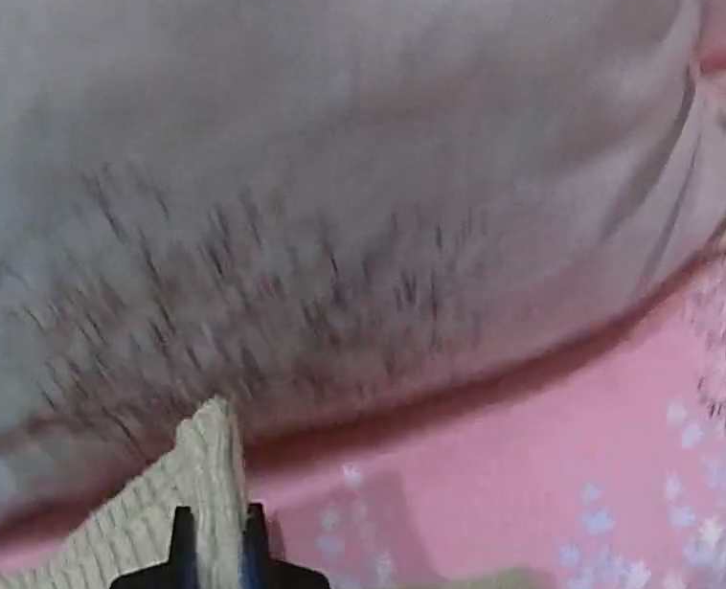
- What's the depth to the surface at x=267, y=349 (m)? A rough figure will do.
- 0.14 m.
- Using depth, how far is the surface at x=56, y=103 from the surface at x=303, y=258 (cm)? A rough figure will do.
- 6 cm.
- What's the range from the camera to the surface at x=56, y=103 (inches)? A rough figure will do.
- 4 in.
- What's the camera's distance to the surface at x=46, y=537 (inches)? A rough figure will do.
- 7 in.
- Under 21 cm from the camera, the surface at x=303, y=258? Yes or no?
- Yes.
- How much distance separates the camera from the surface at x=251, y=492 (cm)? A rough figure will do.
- 17 cm.
